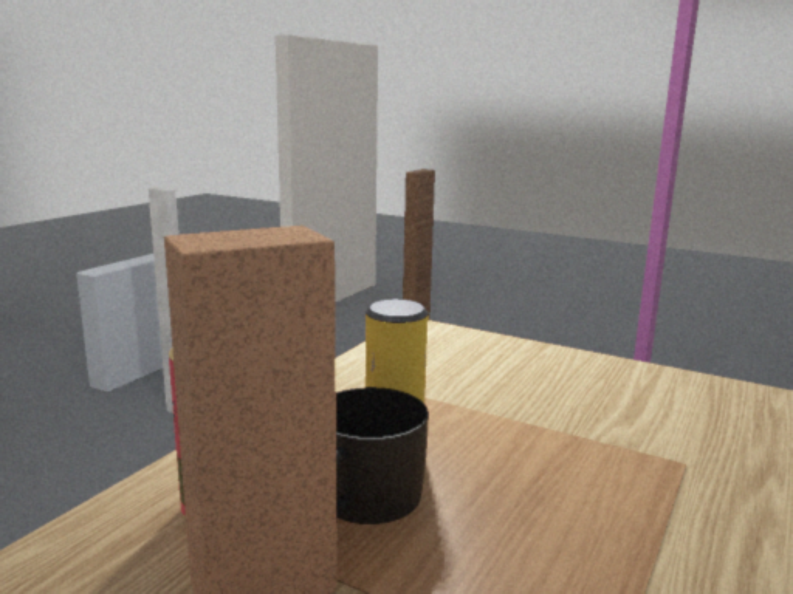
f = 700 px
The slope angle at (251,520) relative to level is 90°.
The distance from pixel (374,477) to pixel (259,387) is 0.156 metres.
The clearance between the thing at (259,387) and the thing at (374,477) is 0.007 metres.
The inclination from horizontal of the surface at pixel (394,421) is 88°.
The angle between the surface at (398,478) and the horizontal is 87°.
